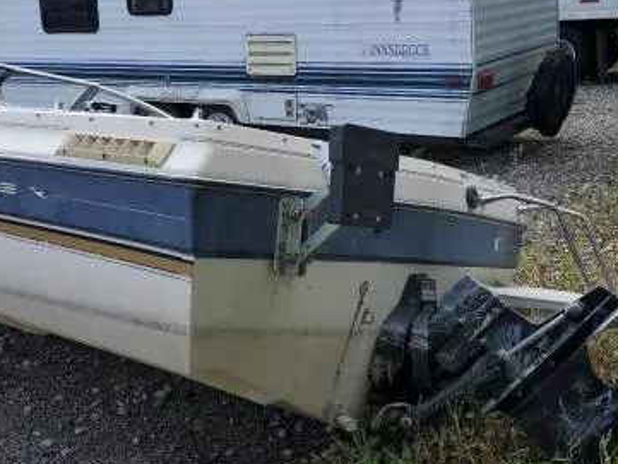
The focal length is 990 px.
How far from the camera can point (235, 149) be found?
3152mm

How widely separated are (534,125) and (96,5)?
187 inches

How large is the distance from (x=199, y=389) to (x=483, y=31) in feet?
16.8

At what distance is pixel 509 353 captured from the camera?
3760 millimetres

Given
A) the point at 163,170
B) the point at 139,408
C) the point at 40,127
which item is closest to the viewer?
the point at 163,170

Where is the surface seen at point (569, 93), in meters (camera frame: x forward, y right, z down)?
(10.29, 2.65, -1.42)

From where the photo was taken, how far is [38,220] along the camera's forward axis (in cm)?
356

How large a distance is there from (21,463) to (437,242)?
6.34ft

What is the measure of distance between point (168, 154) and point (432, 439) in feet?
4.94

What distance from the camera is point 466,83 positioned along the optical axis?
8538 millimetres

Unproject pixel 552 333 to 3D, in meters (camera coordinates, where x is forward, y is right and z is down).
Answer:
(3.85, 0.92, 0.38)

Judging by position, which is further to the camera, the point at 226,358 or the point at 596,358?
the point at 596,358

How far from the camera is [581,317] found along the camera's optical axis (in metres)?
3.81

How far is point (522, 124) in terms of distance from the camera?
32.7 feet

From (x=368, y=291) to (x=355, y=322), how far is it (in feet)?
0.41

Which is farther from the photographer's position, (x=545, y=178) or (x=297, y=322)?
(x=545, y=178)

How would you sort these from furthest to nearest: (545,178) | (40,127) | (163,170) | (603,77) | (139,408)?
(603,77), (545,178), (139,408), (40,127), (163,170)

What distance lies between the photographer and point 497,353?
150 inches

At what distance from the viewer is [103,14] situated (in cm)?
1036

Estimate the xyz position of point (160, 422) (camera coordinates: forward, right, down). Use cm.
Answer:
(432, -65, 83)

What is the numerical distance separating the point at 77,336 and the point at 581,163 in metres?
6.80

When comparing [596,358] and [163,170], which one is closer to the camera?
[163,170]

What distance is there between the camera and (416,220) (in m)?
3.91
